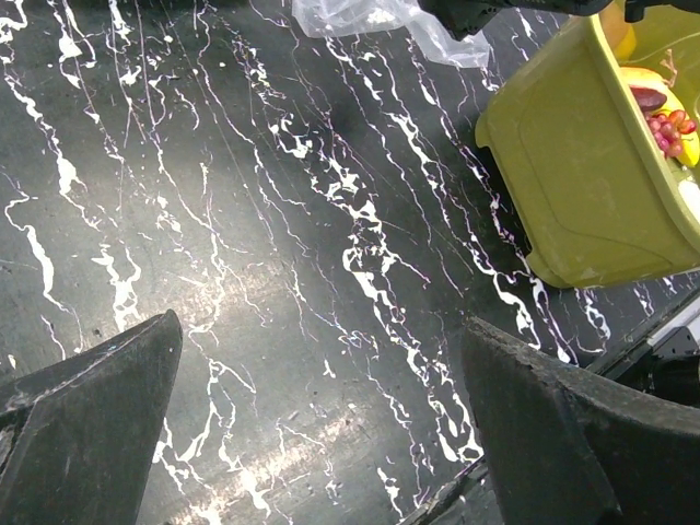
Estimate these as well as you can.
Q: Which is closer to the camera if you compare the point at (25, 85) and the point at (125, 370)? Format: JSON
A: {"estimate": "point at (125, 370)"}
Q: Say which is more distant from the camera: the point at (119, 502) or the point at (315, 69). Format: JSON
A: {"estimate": "point at (315, 69)"}
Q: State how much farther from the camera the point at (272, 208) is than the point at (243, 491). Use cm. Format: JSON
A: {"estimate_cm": 7.5}
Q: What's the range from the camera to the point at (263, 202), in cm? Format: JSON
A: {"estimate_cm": 39.4}
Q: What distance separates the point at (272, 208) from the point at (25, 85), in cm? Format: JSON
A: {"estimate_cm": 20.3}
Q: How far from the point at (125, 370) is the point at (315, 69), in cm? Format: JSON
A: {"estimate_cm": 41.4}
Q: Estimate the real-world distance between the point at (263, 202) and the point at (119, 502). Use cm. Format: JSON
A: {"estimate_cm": 30.8}
